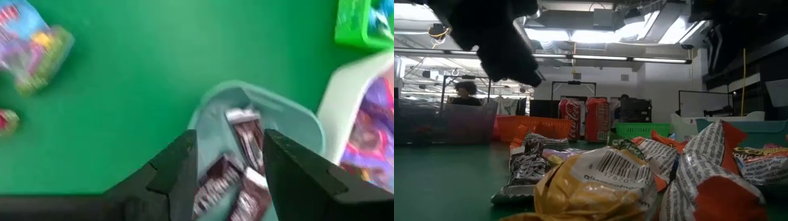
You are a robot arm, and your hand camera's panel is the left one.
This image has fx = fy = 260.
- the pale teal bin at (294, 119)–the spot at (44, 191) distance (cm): 22.2
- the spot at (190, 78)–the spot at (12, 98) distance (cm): 15.4
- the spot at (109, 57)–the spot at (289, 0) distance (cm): 18.3
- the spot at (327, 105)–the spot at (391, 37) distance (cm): 10.2
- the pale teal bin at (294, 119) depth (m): 0.215
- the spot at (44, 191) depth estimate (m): 0.235
